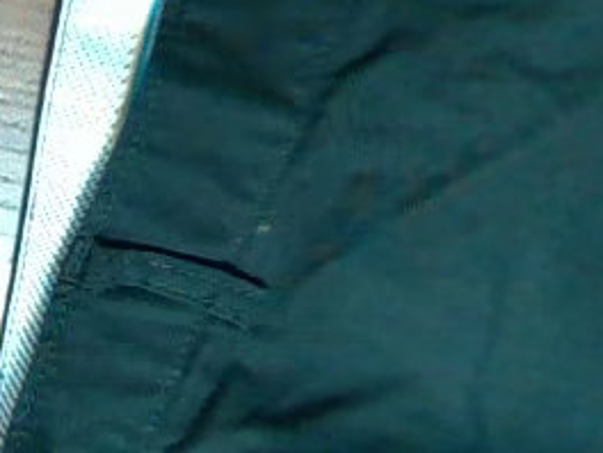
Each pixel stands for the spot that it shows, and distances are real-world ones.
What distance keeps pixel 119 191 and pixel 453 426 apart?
118 millimetres

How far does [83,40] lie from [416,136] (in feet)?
0.277

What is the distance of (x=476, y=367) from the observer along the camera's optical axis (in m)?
0.219

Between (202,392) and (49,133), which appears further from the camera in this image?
(202,392)

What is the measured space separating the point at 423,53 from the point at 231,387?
98mm

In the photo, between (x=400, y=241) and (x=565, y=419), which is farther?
(x=565, y=419)

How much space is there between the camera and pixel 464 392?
0.221 metres

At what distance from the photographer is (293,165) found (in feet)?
0.612

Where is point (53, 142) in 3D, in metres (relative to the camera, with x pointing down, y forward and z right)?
(-0.020, 0.169, -0.059)

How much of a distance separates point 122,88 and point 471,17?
83mm

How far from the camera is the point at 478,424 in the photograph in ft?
0.739

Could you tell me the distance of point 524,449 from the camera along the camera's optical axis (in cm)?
23.2

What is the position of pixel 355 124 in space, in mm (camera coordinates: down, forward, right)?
(-25, 187, 12)

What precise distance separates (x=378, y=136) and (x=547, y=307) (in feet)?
0.234

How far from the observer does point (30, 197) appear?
172 mm

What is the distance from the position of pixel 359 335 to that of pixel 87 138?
0.090m

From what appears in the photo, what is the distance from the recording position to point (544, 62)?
19.4 centimetres

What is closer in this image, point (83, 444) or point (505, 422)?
point (83, 444)

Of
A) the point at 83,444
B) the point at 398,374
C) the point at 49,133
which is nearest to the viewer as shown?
the point at 49,133

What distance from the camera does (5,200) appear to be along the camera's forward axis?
17.1 centimetres

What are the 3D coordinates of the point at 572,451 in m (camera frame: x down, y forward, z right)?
(0.067, 0.236, 0.078)

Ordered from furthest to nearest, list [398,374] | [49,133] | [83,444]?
[398,374], [83,444], [49,133]

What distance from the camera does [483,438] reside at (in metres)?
0.227
